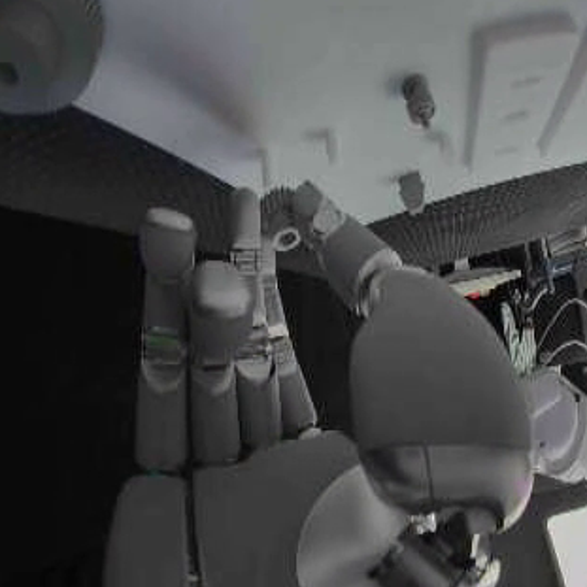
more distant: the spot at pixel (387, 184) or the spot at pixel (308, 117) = spot at pixel (387, 184)
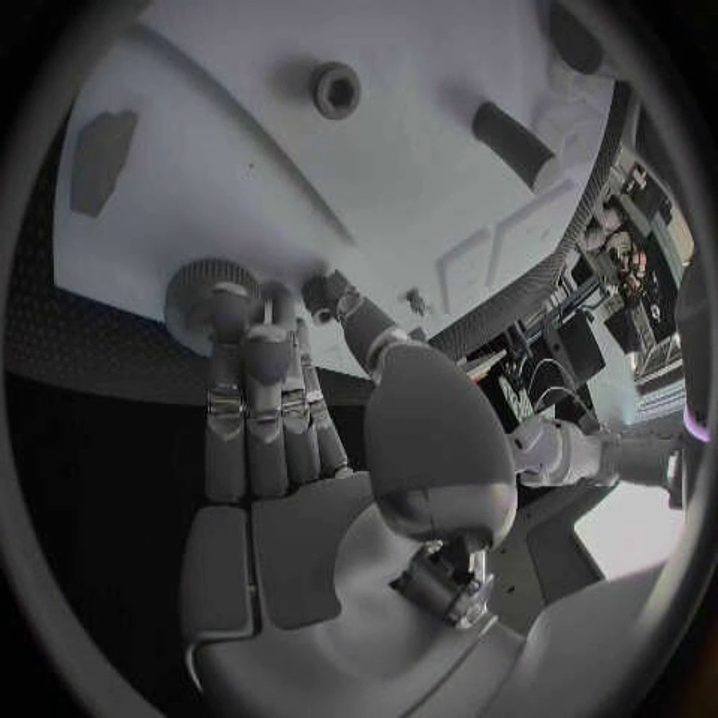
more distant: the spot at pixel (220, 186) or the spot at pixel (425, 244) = spot at pixel (425, 244)
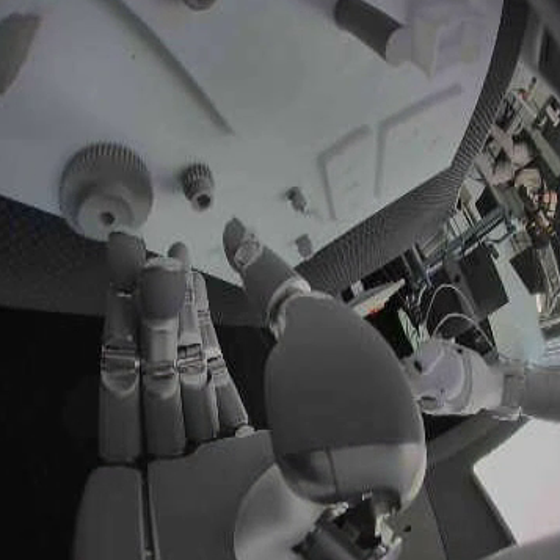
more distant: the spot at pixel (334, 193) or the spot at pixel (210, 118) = spot at pixel (334, 193)
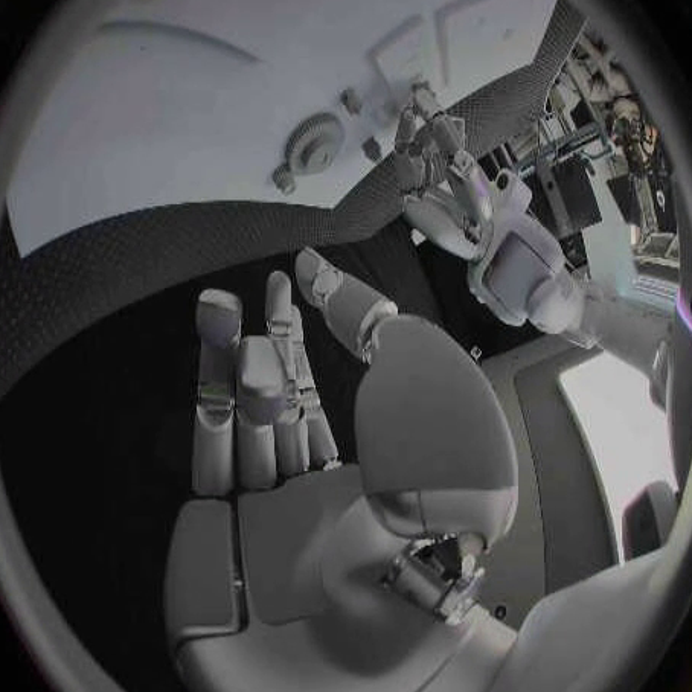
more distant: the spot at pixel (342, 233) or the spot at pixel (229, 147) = spot at pixel (342, 233)
